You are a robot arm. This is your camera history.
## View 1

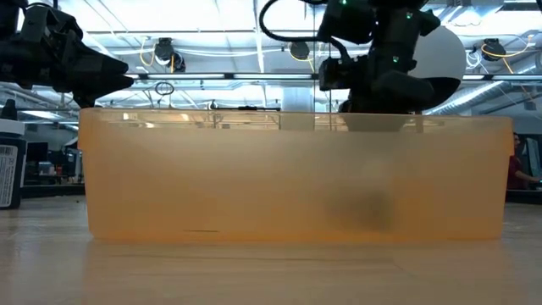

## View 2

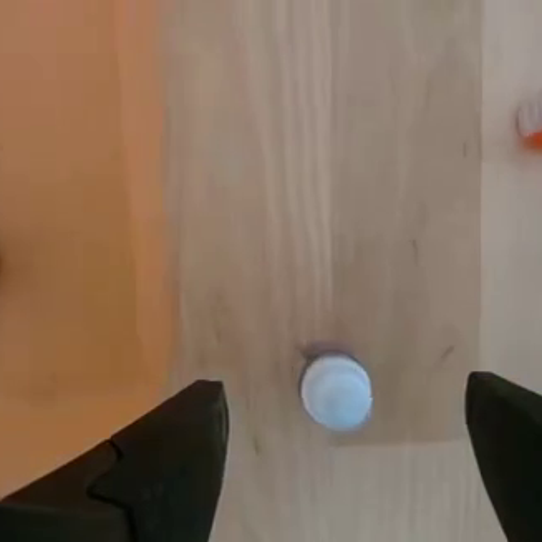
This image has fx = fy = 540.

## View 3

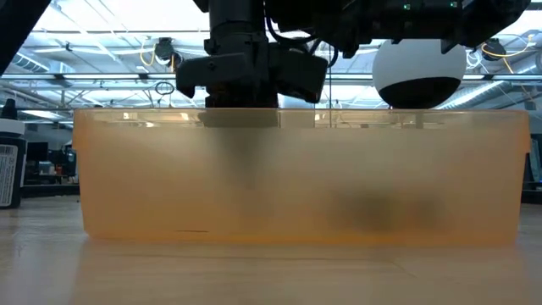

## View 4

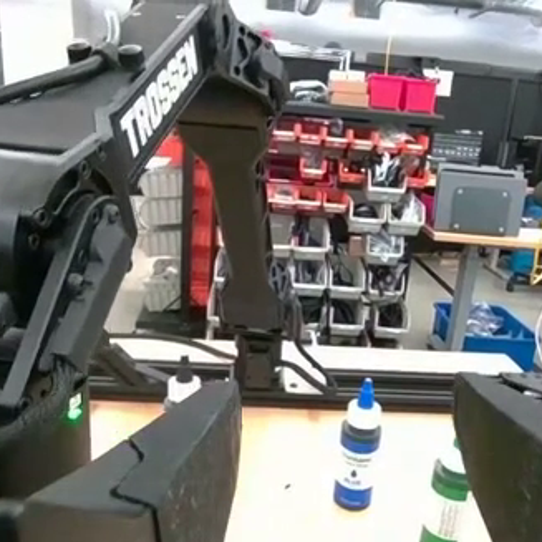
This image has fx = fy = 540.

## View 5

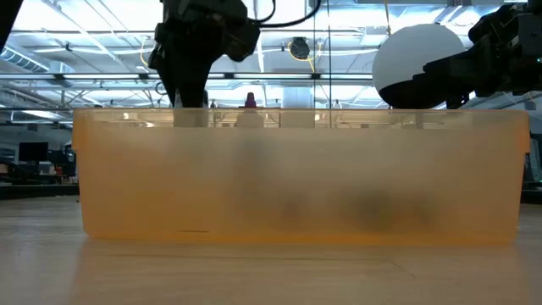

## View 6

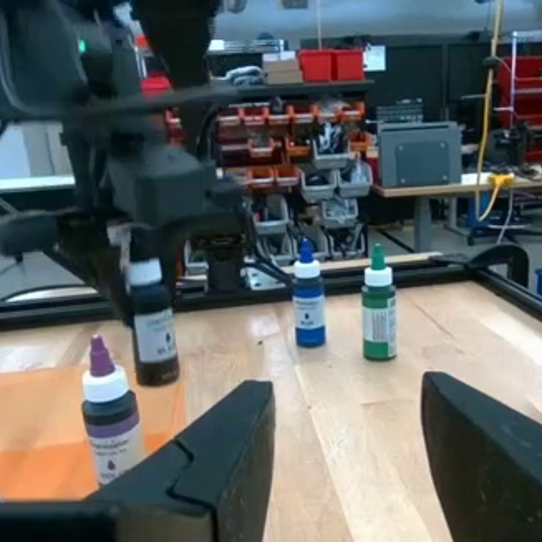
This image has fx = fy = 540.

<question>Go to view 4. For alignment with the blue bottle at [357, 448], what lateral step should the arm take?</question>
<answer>Right: 3.6 centimetres.</answer>
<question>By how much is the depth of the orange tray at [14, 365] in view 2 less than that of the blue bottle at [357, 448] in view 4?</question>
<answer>28.8 centimetres.</answer>
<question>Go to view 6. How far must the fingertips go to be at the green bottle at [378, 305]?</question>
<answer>42.7 centimetres.</answer>
